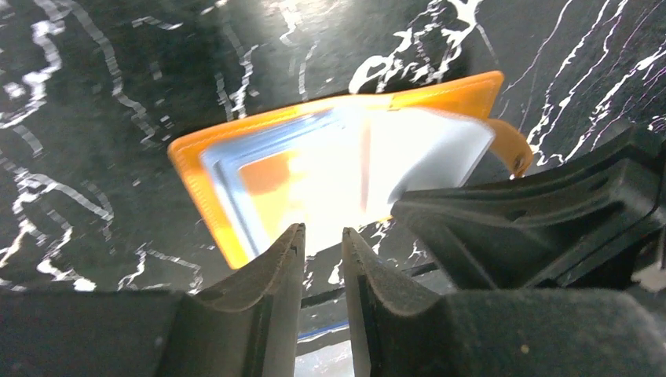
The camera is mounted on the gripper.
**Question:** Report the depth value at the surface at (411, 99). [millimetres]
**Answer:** 161

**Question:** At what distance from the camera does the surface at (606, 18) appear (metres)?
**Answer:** 0.176

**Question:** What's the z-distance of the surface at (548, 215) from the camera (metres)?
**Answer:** 0.128

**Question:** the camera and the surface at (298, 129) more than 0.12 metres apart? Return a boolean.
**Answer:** true

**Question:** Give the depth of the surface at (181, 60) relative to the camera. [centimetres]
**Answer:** 12.2

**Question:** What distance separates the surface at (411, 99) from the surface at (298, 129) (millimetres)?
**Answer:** 55

